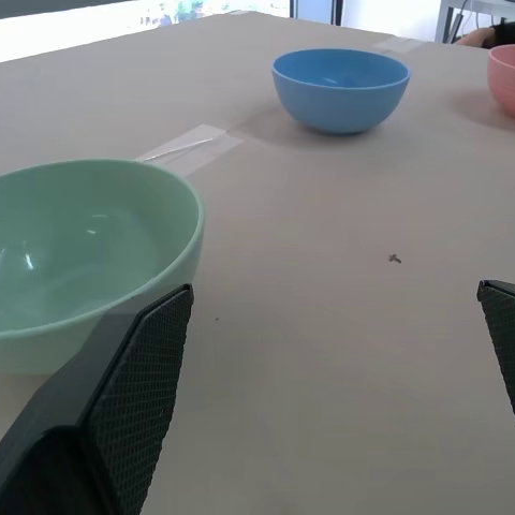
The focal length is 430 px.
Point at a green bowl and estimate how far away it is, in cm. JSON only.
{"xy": [60, 241], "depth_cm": 24.3}
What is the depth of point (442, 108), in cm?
47.3
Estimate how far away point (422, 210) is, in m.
0.311
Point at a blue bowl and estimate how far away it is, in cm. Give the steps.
Position in the image: (366, 91)
Endpoints: (278, 91), (403, 91)
Span in the image = 403 − 278 = 125 px
Physical span ≈ 11.2 cm
Distance = focal length × physical span / span in the image = 430 × 11.2 / 125 = 38.5 cm
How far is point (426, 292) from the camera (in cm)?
24.3
